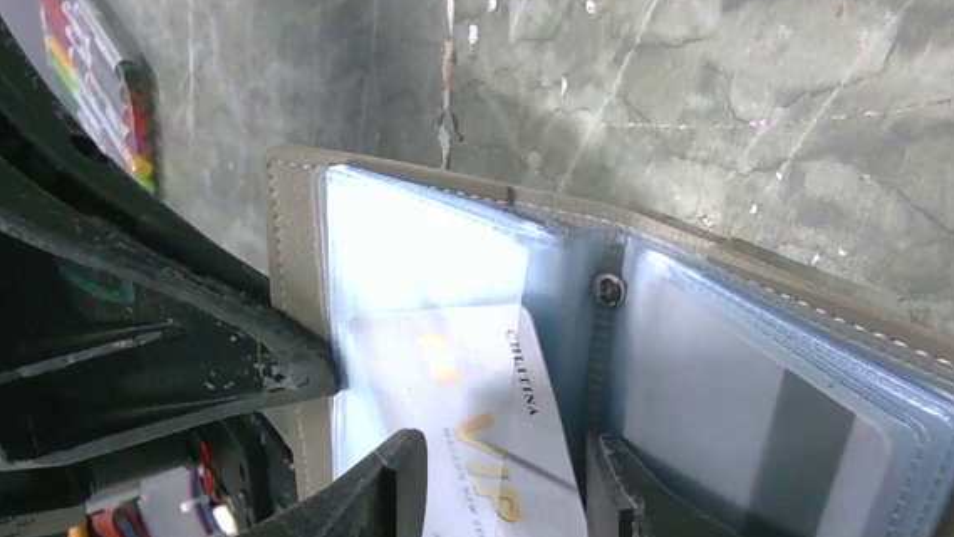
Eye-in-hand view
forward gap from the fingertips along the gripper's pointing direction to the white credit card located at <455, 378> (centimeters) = 1.3
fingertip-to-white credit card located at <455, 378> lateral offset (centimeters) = left by 1.1
